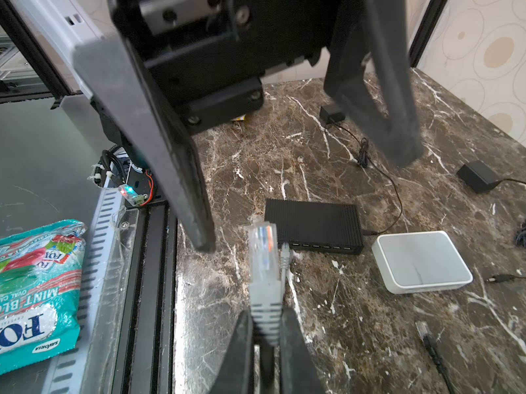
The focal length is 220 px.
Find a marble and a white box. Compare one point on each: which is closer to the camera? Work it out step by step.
Marble: at (507, 330), depth ≈ 26.2 cm
White box: at (419, 260), depth ≈ 29.0 cm
Comparison: 26.2 < 29.0
Answer: marble
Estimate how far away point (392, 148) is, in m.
0.10
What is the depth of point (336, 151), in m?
0.45
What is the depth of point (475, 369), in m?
0.24
